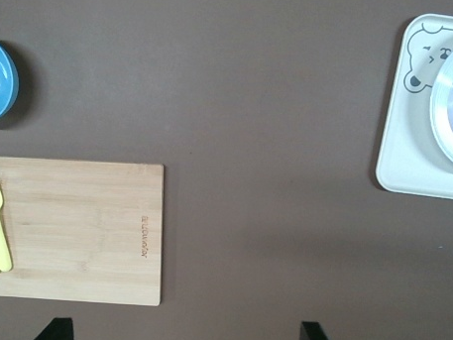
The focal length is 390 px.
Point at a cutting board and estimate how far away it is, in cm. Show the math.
Location: (81, 220)
Edge pixels: (55, 298), (62, 160)
Apparent size = sqrt((62 - 55)^2 + (298 - 160)^2) = 138 px
Real size ≈ 23.6 cm
Depth = focal length * real size / apparent size = 390 * 23.6 / 138 = 66.7 cm
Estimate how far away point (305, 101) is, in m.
0.594
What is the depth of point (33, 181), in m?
0.610
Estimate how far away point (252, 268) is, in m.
0.645
